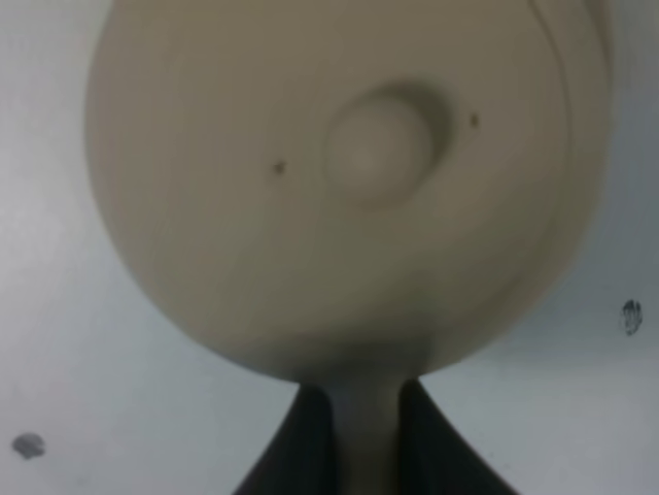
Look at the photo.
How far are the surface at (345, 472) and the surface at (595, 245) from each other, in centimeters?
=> About 9.3 centimeters apart.
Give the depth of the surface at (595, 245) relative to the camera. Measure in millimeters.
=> Depth: 159 millimeters.
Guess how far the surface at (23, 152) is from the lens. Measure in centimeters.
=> The depth is 14.7 centimeters.
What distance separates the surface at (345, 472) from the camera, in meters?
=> Maybe 0.103 meters.
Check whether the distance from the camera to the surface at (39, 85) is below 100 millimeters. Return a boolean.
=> False
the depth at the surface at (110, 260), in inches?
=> Roughly 6.1 inches from the viewpoint.
